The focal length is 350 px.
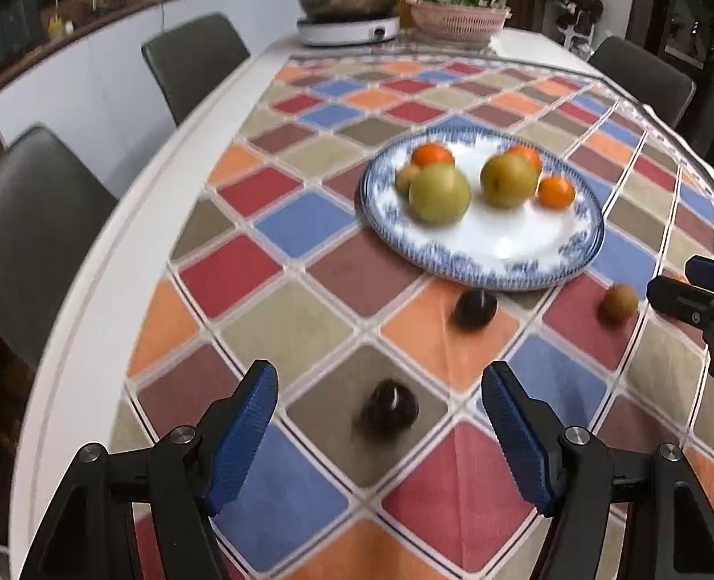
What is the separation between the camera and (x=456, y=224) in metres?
0.27

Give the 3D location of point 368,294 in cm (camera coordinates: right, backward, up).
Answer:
(0.8, -23.7, -0.3)

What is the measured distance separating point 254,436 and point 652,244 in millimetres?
356

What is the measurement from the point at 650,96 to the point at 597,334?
2.422 feet

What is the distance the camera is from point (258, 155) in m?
0.36

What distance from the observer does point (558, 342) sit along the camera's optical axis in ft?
0.66

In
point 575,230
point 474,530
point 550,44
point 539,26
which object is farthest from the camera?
point 539,26

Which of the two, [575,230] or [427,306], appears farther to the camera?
[575,230]

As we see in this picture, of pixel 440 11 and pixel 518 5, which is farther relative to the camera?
pixel 518 5

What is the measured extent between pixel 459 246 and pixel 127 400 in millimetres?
262

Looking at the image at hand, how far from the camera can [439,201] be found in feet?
0.80

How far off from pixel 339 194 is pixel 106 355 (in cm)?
24.2

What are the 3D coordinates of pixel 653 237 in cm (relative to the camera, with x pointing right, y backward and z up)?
(28.9, -24.9, 4.8)

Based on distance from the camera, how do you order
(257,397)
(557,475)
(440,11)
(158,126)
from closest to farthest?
(557,475) → (257,397) → (440,11) → (158,126)

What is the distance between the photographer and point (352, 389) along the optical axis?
197 millimetres

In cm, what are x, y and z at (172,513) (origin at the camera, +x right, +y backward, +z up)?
(-3.9, -5.4, -4.6)

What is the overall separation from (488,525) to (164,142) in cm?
136.9

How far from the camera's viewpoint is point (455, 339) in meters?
0.21

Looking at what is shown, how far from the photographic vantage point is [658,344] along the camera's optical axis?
186 millimetres

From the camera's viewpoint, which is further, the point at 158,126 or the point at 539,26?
the point at 539,26

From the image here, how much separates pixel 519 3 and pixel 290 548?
8.891ft

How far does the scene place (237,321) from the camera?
0.23 m

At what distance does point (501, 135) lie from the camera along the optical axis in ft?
1.10
